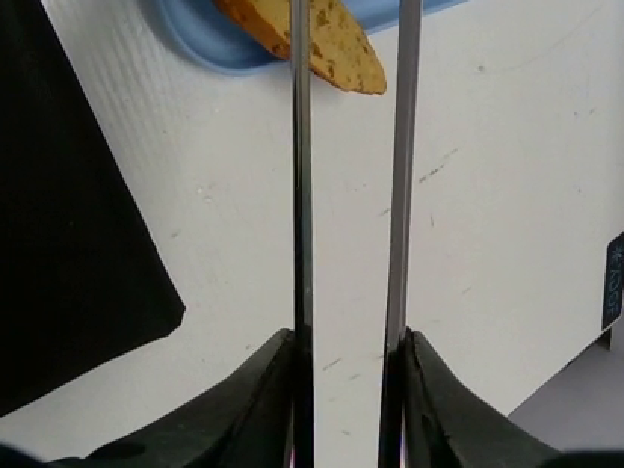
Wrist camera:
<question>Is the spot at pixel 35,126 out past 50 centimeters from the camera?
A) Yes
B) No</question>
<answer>B</answer>
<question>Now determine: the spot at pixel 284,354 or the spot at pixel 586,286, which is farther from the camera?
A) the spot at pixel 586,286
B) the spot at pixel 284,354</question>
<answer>A</answer>
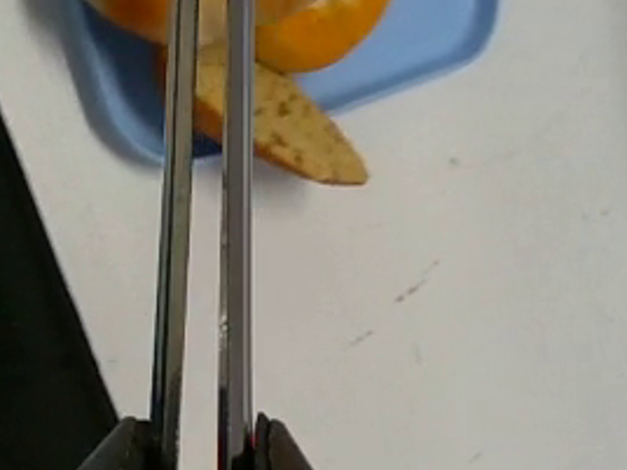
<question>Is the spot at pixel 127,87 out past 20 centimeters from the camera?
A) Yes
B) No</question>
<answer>A</answer>
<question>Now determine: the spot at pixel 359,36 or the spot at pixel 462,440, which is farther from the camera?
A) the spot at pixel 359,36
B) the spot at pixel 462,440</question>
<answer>B</answer>
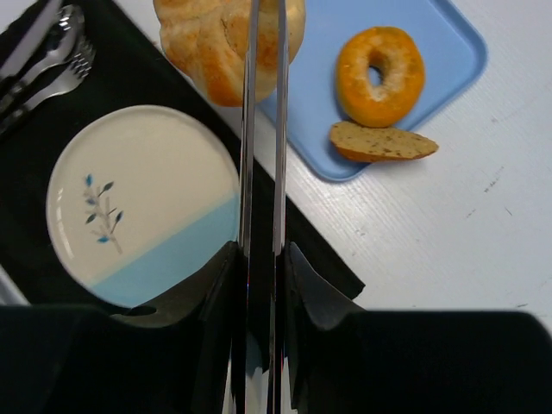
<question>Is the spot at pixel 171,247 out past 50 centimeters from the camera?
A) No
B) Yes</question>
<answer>A</answer>
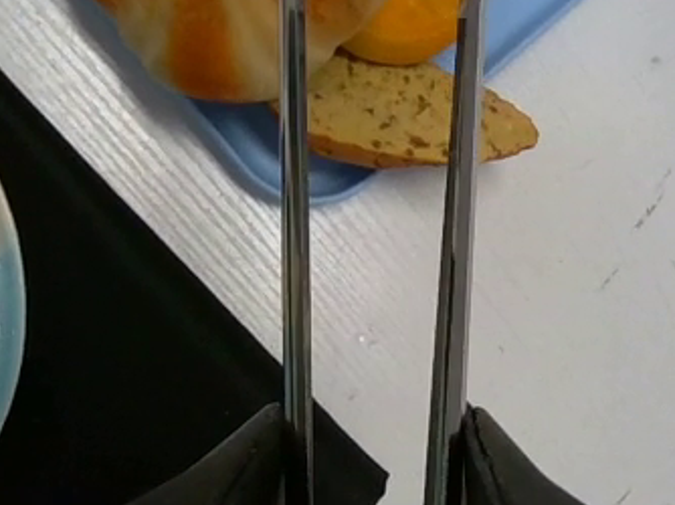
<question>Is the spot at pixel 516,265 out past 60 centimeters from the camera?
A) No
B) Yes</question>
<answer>A</answer>
